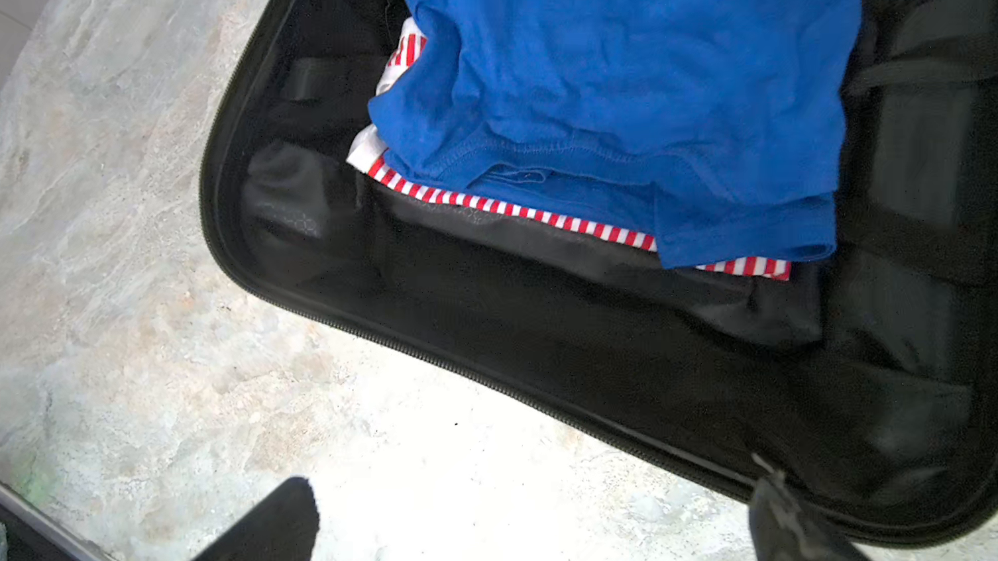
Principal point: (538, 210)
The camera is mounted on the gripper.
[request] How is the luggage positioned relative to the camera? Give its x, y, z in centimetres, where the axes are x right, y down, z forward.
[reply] (16.7, 5.9, 22.0)
